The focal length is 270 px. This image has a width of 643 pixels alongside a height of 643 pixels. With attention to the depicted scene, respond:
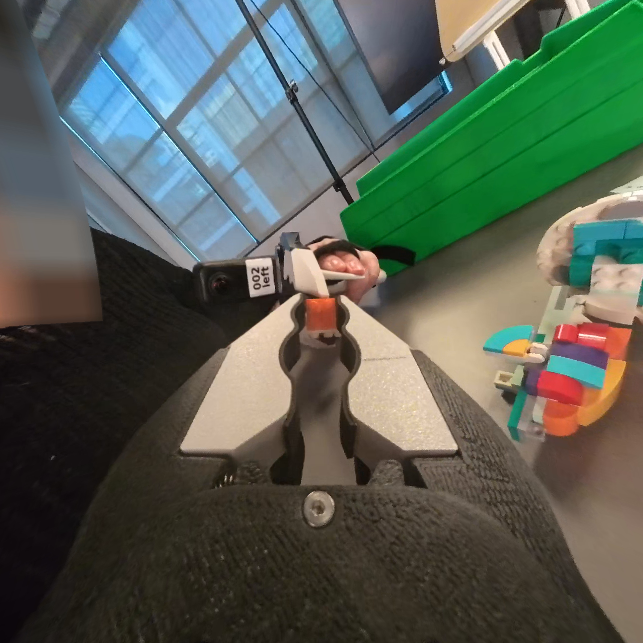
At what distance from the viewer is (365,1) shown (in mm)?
1101

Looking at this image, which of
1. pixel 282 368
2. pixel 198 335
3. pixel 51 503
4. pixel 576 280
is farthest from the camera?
pixel 198 335

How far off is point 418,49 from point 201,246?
276.3cm

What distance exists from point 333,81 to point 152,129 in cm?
178.2

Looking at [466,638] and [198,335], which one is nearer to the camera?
[466,638]

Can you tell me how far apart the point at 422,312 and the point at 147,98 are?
3.519 m

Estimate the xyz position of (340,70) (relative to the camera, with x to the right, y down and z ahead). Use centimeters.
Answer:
(16.0, -216.4, 232.3)

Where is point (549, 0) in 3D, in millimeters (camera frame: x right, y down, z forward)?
(895, -1261, 1060)

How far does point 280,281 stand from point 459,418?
0.225 m

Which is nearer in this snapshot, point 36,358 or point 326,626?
point 326,626

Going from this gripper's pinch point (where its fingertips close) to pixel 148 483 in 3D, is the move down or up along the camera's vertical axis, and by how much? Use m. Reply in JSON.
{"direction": "down", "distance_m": 0.048}

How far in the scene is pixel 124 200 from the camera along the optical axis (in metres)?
2.909

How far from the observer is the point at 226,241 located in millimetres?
3145

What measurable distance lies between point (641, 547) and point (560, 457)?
0.031 metres

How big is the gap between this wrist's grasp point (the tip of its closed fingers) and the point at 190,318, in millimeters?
243

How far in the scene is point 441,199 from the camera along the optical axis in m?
0.283

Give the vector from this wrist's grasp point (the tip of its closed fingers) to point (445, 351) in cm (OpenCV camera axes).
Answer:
(9.0, 3.6, 4.3)

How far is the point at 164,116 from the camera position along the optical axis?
2.578 meters

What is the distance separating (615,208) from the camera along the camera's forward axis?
113 mm

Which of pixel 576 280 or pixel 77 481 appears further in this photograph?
pixel 77 481

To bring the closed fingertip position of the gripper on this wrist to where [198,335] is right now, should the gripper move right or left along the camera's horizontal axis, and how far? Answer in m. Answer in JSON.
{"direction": "left", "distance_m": 0.148}

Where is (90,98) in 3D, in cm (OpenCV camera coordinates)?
(-215.8, -208.3, 252.5)

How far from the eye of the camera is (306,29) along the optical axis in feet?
7.248

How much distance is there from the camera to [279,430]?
69 millimetres

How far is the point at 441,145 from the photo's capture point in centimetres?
25.1

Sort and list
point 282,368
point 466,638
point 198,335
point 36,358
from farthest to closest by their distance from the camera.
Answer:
point 198,335
point 36,358
point 282,368
point 466,638

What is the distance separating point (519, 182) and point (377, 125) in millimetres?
2806
